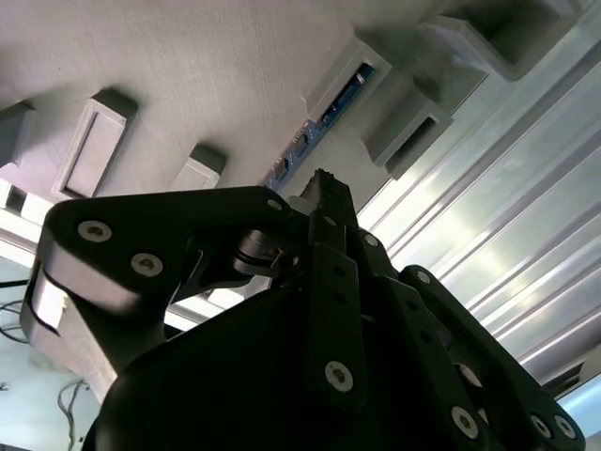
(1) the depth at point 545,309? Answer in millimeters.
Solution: 260 mm
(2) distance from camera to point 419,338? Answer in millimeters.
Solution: 84 mm
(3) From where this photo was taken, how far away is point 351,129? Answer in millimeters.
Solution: 180 mm
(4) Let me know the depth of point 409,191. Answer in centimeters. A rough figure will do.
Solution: 21 cm
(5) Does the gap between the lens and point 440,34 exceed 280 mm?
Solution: no
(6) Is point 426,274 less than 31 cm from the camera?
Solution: yes
